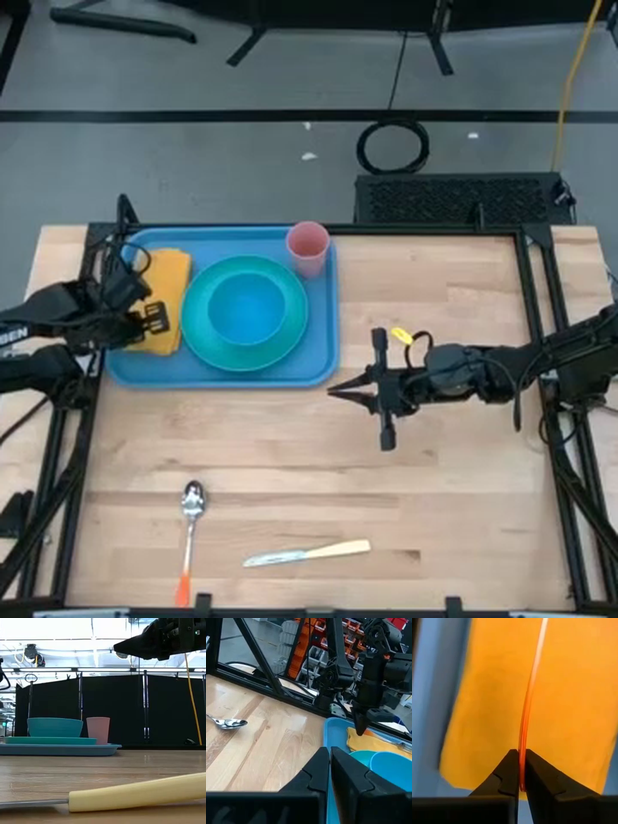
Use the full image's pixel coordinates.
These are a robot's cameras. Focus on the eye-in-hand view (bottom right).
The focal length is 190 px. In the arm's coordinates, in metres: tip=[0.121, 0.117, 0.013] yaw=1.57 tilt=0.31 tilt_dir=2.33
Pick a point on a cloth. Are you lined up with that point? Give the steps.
Cloth: pixel (568, 704)
Going straight down, the gripper lands at: (515, 752)
Gap right in the picture ≈ 0.035 m
Gap up in the picture ≈ 0.029 m
Picture right, in the arm's axes = (cos(yaw), sin(yaw)) = (cos(1.57), sin(1.57)) = (0.001, 1.000)
Picture up, in the arm's axes = (-sin(yaw), cos(yaw)) = (-1.000, 0.001)
Move = gap right × picture right + gap up × picture up = 0.035 × (0.001, 1.000) + 0.029 × (-1.000, 0.001) = (-0.029, 0.035) m
Goal = tip + move = (0.121, 0.117) + (-0.029, 0.035) = (0.092, 0.152) m
Distance to move = √((-0.029)² + 0.035²) = 0.045 m
Lined up (within 0.02 m)? 0.045 ≥ 0.02, so no
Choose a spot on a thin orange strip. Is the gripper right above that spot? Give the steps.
Thin orange strip: pixel (531, 693)
Going straight down, the gripper lands at: (515, 752)
Gap right in the picture ≈ 0.010 m
Gap up in the picture ≈ 0.036 m
Picture right, in the arm's axes = (cos(yaw), sin(yaw)) = (cos(1.57), sin(1.57)) = (0.001, 1.000)
Picture up, in the arm's axes = (-sin(yaw), cos(yaw)) = (-1.000, 0.001)
Move = gap right × picture right + gap up × picture up = 0.010 × (0.001, 1.000) + 0.036 × (-1.000, 0.001) = (-0.036, 0.010) m
Goal = tip + move = (0.121, 0.117) + (-0.036, 0.010) = (0.085, 0.127) m
Distance to move = √((-0.036)² + 0.010²) = 0.037 m
Lined up (within 0.02 m)? 0.037 ≥ 0.02, so no
